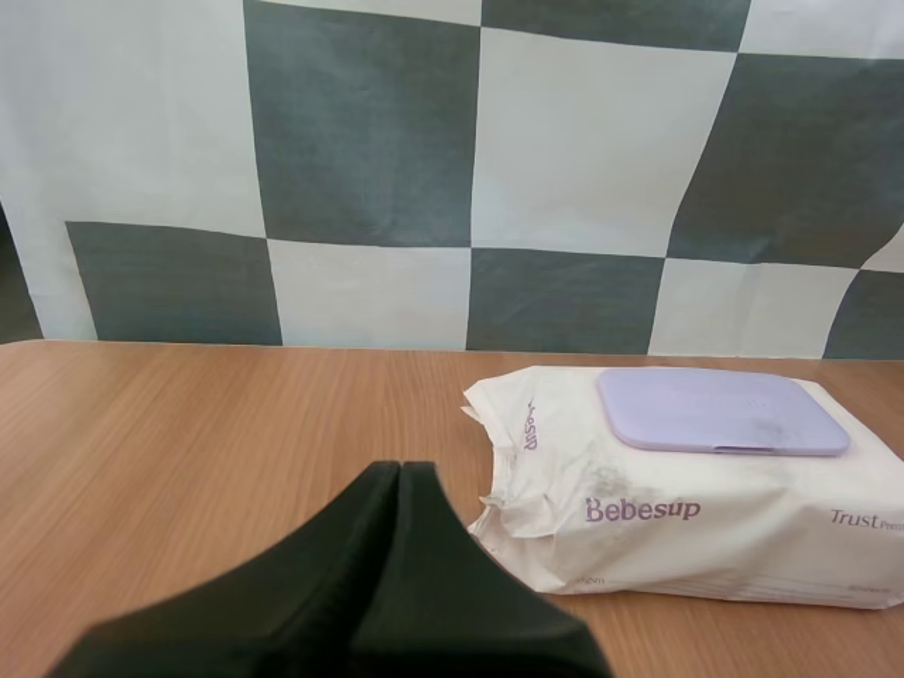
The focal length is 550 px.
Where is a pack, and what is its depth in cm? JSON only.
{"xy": [692, 495], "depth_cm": 23.4}
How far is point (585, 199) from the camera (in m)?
0.404
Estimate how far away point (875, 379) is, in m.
0.447
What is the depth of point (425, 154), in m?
0.391
